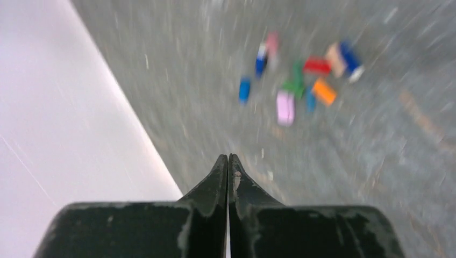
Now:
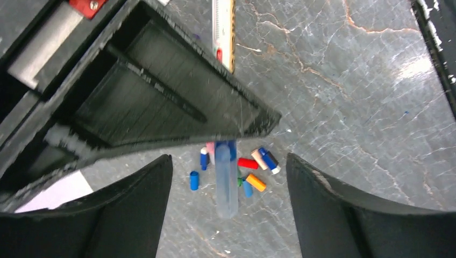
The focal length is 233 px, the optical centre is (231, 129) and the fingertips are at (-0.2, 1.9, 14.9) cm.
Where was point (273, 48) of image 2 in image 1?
out of view
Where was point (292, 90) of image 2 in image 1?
out of view
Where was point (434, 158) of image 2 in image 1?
out of view
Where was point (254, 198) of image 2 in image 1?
[317, 113]
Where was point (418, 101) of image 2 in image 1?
out of view
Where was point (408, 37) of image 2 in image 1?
out of view
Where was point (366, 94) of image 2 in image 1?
out of view
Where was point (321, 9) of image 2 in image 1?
out of view
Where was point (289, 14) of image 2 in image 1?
out of view
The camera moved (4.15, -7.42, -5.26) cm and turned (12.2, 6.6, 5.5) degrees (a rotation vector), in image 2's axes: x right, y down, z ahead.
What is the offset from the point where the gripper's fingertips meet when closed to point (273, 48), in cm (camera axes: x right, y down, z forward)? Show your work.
Match in image 1: out of view, so can't triangulate
Depth ≈ 28.0 cm
Right of the camera = (x - centre x) × depth / focal length = (273 - 231) × 28.0 / 233 = 5.0 cm
Down from the camera = (y - centre y) × depth / focal length = (48 - 129) × 28.0 / 233 = -9.7 cm
From the fingertips = (right, down, depth) - fingertips = (5.0, -9.7, 28.0) - (-0.2, 1.9, 14.9) = (5.2, -11.6, 13.1) cm
Between the fingers? no
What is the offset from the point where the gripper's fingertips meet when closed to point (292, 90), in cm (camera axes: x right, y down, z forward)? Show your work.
Match in image 1: out of view, so can't triangulate
Depth ≈ 28.9 cm
Right of the camera = (x - centre x) × depth / focal length = (292 - 231) × 28.9 / 233 = 7.6 cm
Down from the camera = (y - centre y) × depth / focal length = (90 - 129) × 28.9 / 233 = -4.8 cm
From the fingertips = (right, down, depth) - fingertips = (7.6, -4.8, 28.9) - (-0.2, 1.9, 14.9) = (7.8, -6.7, 14.0) cm
Between the fingers? no
